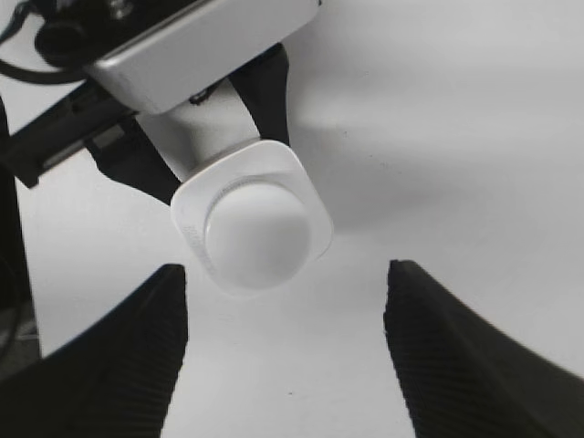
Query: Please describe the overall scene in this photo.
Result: A white object with a rounded-square outline and a circular top is seen against a pale, plain surface. Dark mechanical parts and a light grey block with dark cables are visible at the upper left. Two dark, blurry finger-like shapes extend into view from the lower corners.
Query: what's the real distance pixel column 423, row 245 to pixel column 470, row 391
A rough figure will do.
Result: About 9 inches.
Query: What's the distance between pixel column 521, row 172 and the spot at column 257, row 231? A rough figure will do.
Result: About 8 inches.
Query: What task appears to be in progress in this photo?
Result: A robotic device appears to be handling or approaching a white object with a rounded top.
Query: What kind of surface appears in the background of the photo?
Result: The background is a plain, pale, smooth-looking surface.
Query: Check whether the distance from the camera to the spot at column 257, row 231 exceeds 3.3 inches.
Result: Yep.
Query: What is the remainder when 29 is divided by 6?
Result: The remainder is 5.
